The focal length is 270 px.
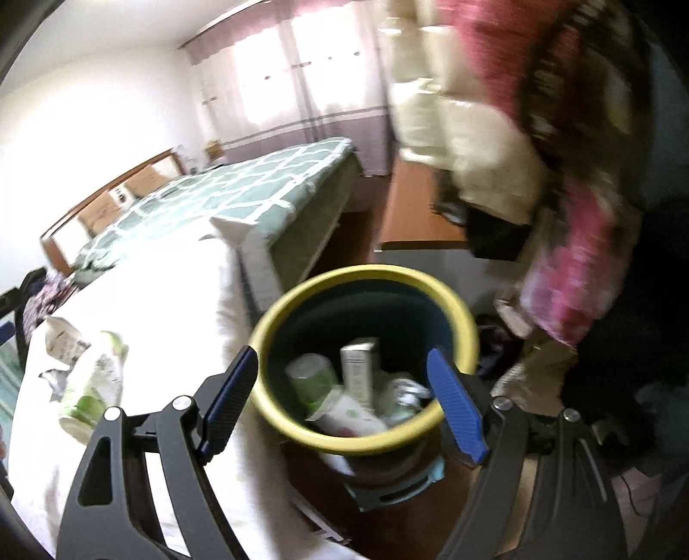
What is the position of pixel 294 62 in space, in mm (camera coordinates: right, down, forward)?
(-508, -2382, 2098)

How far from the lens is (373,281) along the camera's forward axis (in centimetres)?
34.0

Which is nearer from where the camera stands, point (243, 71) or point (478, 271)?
point (478, 271)

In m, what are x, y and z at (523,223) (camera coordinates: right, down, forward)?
(0.194, -0.063, 0.229)

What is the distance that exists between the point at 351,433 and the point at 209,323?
0.651ft

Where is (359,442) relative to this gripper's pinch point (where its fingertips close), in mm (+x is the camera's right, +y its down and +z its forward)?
(13, 85, 45)

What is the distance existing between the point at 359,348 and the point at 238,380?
256 mm

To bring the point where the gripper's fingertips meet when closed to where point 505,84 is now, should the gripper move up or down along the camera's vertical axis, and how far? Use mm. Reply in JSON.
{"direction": "up", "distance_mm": 178}

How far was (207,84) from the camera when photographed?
7.759 feet

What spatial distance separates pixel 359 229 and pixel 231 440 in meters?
1.947

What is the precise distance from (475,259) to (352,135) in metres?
2.443

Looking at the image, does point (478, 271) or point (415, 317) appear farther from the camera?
point (478, 271)

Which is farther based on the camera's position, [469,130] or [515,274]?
[515,274]

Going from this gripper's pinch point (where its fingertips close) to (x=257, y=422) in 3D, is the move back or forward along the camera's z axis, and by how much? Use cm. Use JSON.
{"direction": "forward", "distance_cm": 6.8}

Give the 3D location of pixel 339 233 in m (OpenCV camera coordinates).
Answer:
(-0.019, -0.377, 2.021)

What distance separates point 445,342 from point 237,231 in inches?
16.68

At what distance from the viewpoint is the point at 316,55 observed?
6.647 feet

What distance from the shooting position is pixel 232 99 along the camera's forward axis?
2481 millimetres

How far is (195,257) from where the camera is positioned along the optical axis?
0.367 m

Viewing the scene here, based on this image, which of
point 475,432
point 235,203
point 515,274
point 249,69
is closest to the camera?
point 475,432

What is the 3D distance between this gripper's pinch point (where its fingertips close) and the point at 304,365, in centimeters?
19.9

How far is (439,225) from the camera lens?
62.7 centimetres

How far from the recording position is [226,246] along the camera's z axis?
0.416m

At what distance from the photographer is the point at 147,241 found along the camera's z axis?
3.680 ft

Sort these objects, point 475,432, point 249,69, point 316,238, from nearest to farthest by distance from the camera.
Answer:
point 475,432, point 316,238, point 249,69

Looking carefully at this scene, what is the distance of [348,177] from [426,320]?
1.683 m

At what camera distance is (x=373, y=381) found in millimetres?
340
